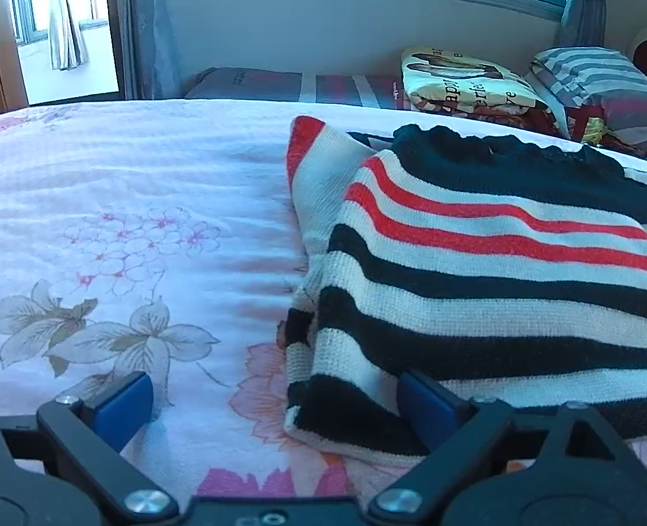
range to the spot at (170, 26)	1.45 m.
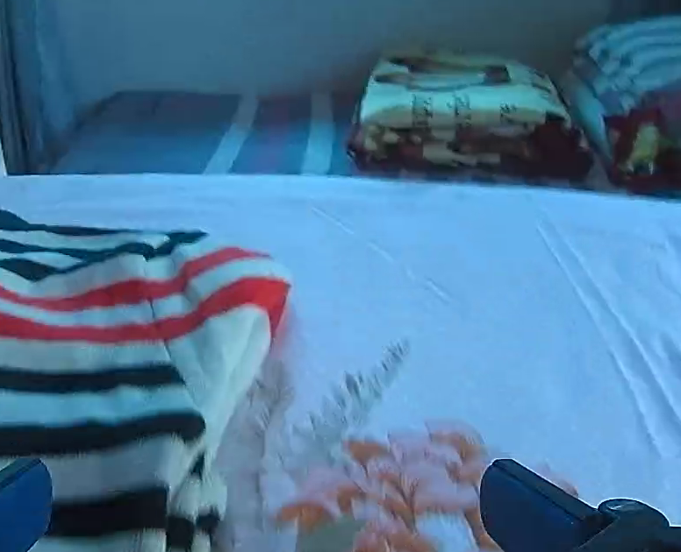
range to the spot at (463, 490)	0.24 m.
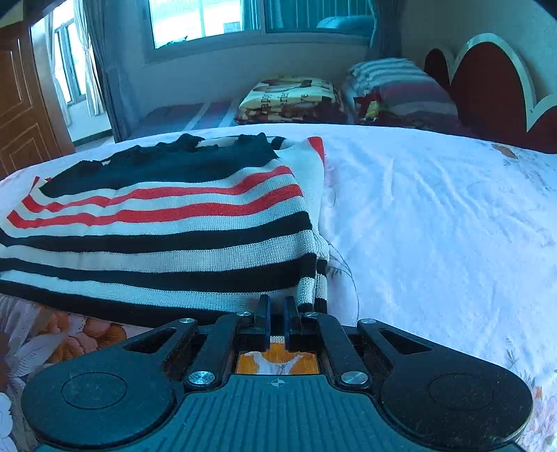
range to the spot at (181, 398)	0.05 m.
